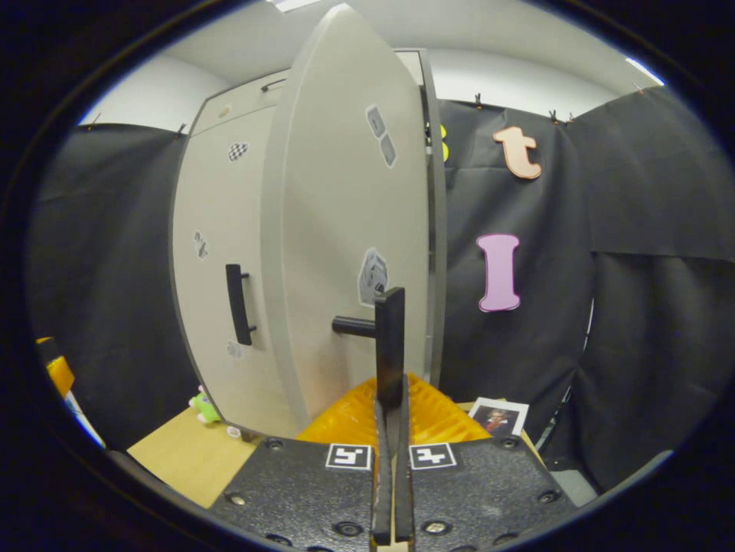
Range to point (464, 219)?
About 0.785 m.
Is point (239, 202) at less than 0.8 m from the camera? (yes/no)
Yes
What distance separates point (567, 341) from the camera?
Roughly 0.748 m from the viewpoint.
